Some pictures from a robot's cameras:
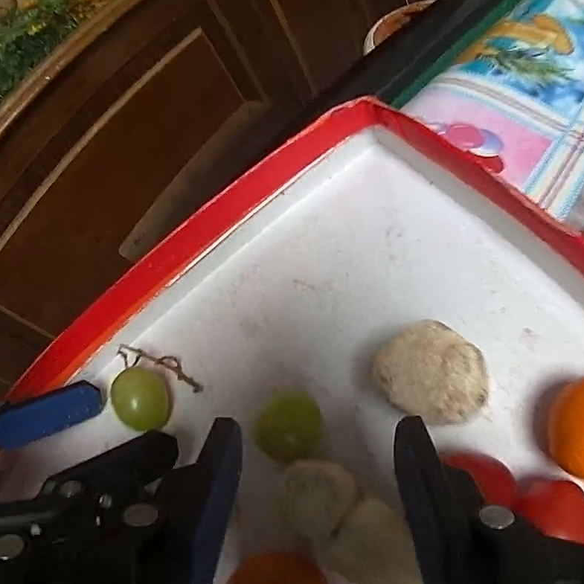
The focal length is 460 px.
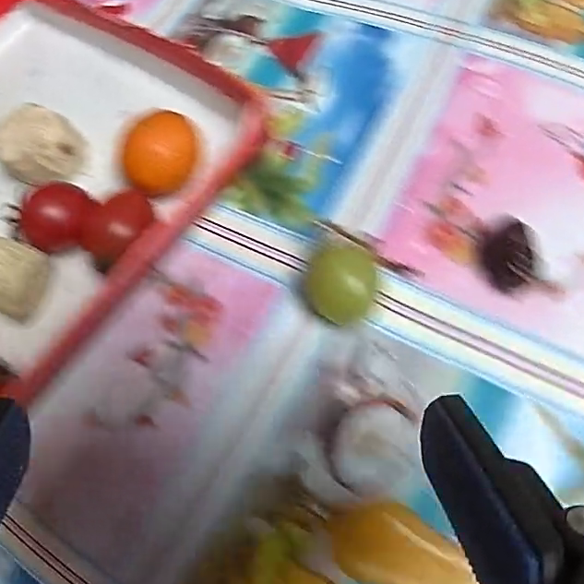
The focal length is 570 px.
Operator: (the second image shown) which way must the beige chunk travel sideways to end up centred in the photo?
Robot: Right
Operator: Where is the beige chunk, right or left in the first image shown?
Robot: Right
